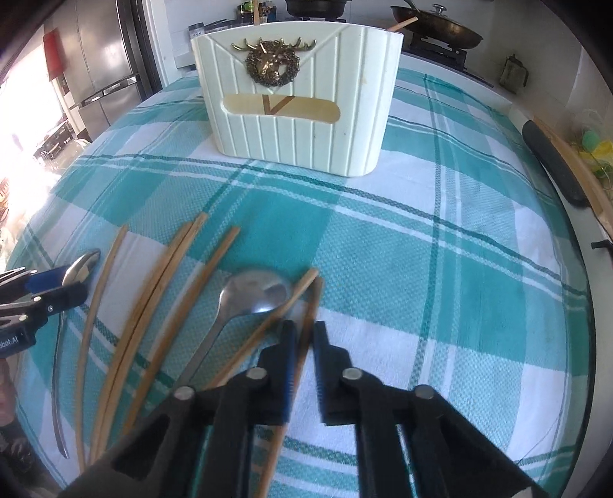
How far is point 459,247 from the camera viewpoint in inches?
5.95

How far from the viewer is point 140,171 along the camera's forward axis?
207 millimetres

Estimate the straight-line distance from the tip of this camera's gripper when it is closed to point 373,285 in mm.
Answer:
49

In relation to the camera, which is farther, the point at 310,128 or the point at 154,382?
the point at 310,128

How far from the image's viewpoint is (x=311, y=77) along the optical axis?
117 mm

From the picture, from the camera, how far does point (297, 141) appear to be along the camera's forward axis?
0.168m

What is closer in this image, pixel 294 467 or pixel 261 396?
pixel 261 396

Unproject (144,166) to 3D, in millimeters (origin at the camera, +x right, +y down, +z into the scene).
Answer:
(-184, -114, 210)

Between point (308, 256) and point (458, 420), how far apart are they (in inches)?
4.83

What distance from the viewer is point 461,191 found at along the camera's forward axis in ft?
0.589

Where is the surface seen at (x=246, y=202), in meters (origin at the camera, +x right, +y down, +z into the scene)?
(-0.043, -0.048, 0.172)

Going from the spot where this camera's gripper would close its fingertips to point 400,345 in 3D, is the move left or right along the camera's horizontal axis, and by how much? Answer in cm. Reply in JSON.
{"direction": "right", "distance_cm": 5.4}

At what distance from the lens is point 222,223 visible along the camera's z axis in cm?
16.3

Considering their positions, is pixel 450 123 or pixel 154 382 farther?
pixel 450 123

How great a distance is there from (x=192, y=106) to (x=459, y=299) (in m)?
0.428

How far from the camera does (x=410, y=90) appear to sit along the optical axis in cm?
32.1

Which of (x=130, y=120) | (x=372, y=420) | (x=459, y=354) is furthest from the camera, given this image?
(x=130, y=120)

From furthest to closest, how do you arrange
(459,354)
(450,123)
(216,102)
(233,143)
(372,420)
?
(450,123) > (233,143) > (216,102) > (459,354) > (372,420)

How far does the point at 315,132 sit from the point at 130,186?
20.0 centimetres

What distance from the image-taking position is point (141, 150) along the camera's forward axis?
23.2 centimetres

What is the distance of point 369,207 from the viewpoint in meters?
0.169

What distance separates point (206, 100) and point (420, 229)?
0.678 feet

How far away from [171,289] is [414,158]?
0.242 m

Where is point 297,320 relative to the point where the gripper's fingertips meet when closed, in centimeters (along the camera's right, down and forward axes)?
(-0.4, -0.5, 0.0)

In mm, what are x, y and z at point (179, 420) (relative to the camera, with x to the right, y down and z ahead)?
(-33, 42, 47)

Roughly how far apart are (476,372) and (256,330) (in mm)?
140

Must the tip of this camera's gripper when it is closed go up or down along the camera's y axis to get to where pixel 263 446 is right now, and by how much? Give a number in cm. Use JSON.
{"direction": "down", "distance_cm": 5.8}
